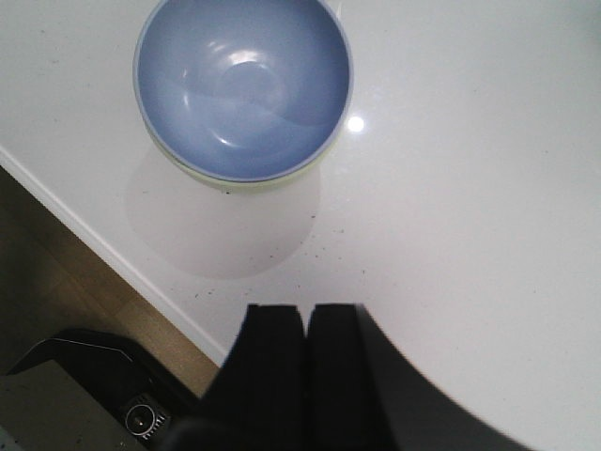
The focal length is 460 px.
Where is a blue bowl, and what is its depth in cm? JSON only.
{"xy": [242, 80], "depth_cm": 34.2}
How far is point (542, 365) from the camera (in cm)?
31.0
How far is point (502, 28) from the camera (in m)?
0.41
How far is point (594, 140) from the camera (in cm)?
37.5
